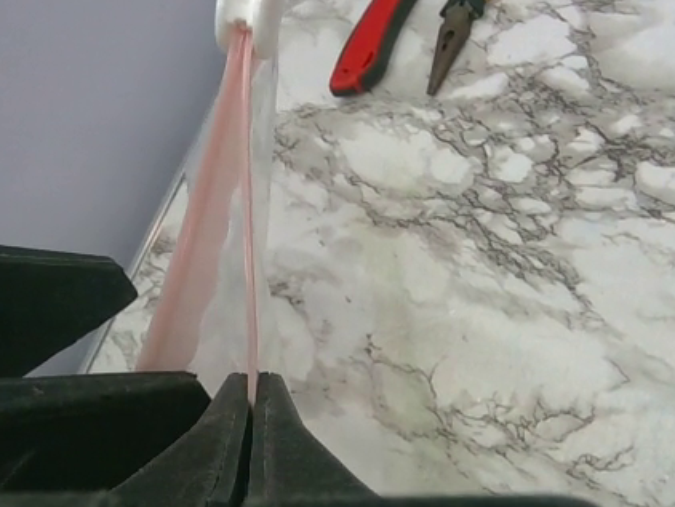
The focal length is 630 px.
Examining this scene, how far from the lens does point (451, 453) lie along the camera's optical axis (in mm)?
371

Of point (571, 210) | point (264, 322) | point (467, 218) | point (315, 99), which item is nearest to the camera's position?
point (571, 210)

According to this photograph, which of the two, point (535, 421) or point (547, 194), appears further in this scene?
point (547, 194)

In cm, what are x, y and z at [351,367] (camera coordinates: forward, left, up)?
(42.5, -0.9, -7.7)

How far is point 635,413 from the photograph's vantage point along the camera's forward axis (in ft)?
1.103

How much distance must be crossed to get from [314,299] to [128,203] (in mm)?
247

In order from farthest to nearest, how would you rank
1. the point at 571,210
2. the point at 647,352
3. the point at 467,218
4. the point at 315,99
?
the point at 315,99, the point at 467,218, the point at 571,210, the point at 647,352

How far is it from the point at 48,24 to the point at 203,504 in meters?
0.530

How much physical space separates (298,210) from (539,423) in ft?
0.795

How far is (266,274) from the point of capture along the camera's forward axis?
1.612ft

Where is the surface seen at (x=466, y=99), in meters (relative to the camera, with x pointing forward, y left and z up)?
(0.467, -0.091, 0.109)

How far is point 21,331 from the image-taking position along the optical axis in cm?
15.3

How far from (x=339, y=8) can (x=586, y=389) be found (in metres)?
0.386

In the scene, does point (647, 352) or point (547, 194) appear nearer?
point (647, 352)

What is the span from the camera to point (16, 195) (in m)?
0.512

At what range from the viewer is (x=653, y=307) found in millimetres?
354

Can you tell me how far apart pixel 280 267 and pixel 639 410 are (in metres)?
0.263

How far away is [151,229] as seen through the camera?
583mm

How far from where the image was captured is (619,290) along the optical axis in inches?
14.39

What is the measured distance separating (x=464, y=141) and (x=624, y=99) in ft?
0.329

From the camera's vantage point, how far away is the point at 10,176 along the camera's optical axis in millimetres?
505

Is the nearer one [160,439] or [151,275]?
[160,439]

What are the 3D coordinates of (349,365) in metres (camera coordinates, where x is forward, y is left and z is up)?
(0.426, -0.008, -0.076)
